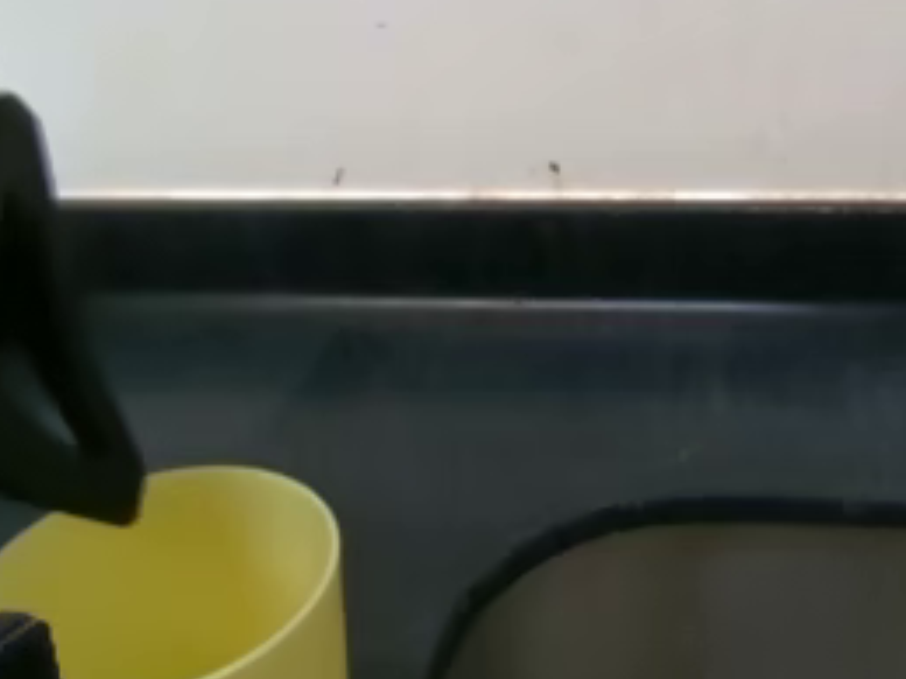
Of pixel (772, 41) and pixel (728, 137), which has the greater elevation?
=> pixel (772, 41)
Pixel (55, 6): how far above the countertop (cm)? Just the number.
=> 12.7
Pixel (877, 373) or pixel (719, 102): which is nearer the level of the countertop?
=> pixel (877, 373)
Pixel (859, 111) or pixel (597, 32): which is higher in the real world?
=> pixel (597, 32)
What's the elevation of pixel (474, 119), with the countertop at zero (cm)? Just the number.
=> 7.7
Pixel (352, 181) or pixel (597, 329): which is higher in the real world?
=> pixel (352, 181)
